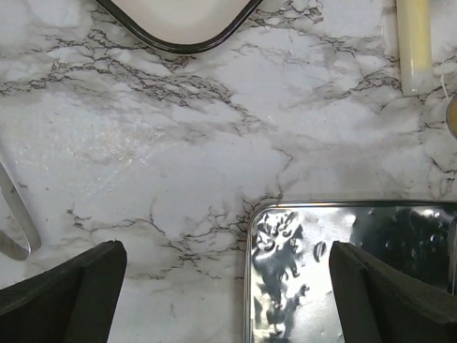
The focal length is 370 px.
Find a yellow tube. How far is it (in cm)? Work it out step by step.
Pixel: (415, 0)
Edge pixels: (399, 35), (430, 33)
Apparent span = √((430 − 399)² + (35 − 33)²) = 31 px
Actual span ≈ 2.2 cm
Depth = focal length × actual span / apparent span = 370 × 2.2 / 31 = 26.3 cm
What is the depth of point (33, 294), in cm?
8.9
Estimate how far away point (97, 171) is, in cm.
24.5
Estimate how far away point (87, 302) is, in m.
0.12
